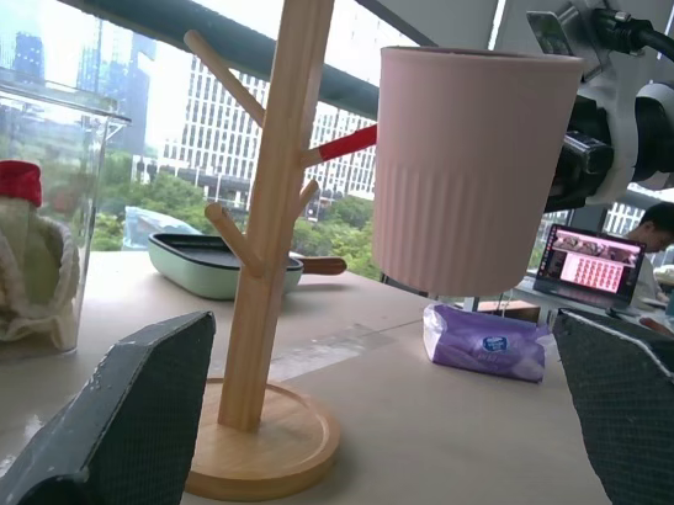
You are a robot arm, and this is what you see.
### If the camera stays put, does the mug need to go right or left to end up horizontally centred?
[A] right
[B] left
[B]

### If the mug were slid to the purple packet, which way would it move in the image, down or up?
[A] down
[B] up
[A]

### From this view, does the mug appear narrower than 100 millimetres?
[A] No
[B] Yes
[B]

### Using the purple packet as the baseline, is the mug closer to the camera or farther from it?
[A] closer
[B] farther
[A]

### which direction does the purple packet have to move sideways to be centered in the pic?
[A] left
[B] right
[A]

